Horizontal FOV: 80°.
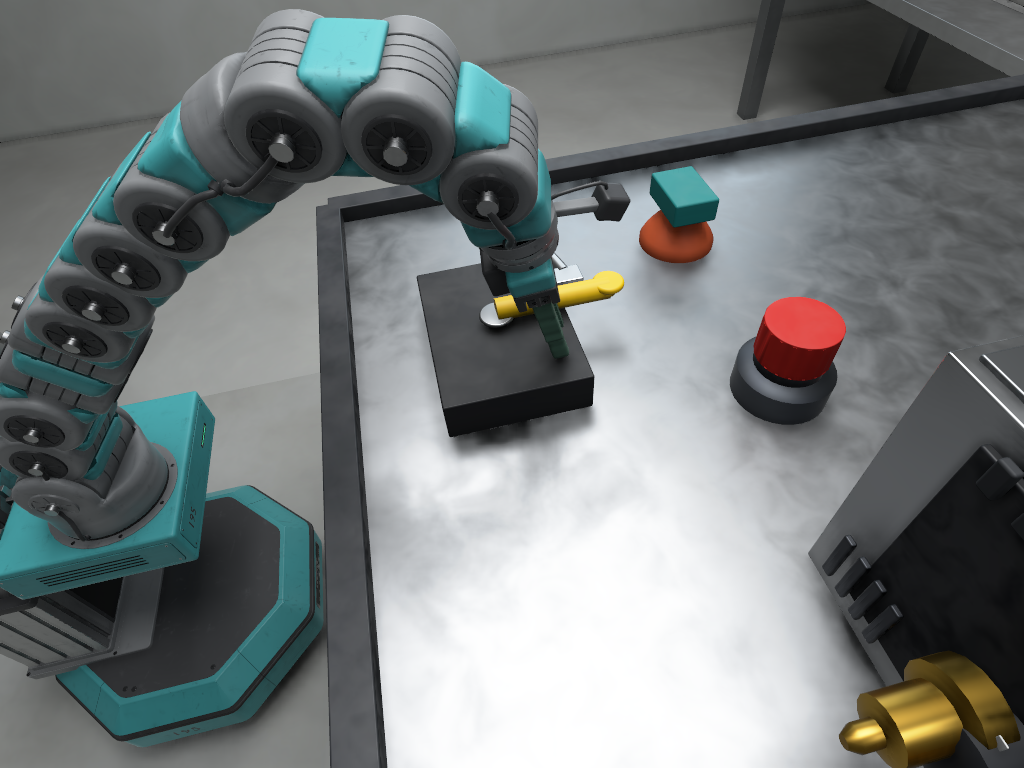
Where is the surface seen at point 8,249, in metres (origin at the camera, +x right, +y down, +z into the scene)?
(-1.845, -0.493, 2.219)

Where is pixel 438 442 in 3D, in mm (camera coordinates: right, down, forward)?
(-78, 62, 643)

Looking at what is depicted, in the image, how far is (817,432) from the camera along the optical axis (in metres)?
0.622

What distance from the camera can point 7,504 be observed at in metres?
0.908

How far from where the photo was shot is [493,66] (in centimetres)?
301.0

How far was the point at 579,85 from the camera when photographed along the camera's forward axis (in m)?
2.810

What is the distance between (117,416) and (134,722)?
22.15 inches

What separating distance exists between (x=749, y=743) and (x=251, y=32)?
10.495 ft

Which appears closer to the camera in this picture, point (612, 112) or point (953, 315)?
point (953, 315)

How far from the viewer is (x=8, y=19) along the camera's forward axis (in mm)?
2478

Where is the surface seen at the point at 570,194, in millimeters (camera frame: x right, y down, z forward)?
(90, -293, 935)

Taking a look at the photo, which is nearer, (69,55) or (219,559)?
(219,559)

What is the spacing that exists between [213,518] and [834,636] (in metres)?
1.148

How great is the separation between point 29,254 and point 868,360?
2.660m

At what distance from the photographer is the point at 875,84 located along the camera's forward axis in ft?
8.647

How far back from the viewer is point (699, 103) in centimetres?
262.2

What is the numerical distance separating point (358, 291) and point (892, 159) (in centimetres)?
84.0

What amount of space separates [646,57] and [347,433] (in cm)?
298.2

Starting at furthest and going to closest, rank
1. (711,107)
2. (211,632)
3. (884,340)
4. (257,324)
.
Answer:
(711,107), (257,324), (211,632), (884,340)

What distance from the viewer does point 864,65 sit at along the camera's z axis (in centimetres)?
276.2

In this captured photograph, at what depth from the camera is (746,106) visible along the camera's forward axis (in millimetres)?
2460

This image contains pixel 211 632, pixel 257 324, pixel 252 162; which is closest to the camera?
pixel 252 162

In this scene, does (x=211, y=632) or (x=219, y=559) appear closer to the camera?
(x=211, y=632)
